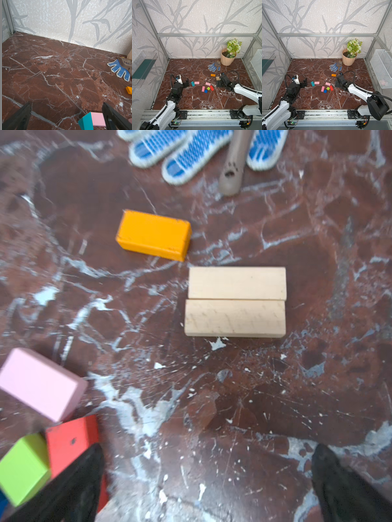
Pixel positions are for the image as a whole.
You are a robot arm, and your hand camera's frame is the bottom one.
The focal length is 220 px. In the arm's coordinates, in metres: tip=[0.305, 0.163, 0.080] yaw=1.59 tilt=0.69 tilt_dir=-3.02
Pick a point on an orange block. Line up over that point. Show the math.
Orange block: at (153, 235)
Where the gripper would land: (212, 422)
Error right in the image ≈ -0.046 m
Error up in the image ≈ 0.139 m
Image right, in the arm's axes = (cos(yaw), sin(yaw)) = (cos(1.59), sin(1.59)) = (-0.019, 1.000)
Image up, in the arm's axes = (-sin(yaw), cos(yaw)) = (-1.000, -0.019)
Move = error right · image right + error up · image up = -0.046 · (-0.019, 1.000) + 0.139 · (-1.000, -0.019) = (-0.138, -0.049) m
New position = tip + move = (0.305, 0.163) + (-0.138, -0.049) = (0.167, 0.114) m
Distance to move = √((-0.138)² + (-0.049)²) = 0.146 m
Lined up before moving (within 0.02 m)? 0.146 ≥ 0.02, so no
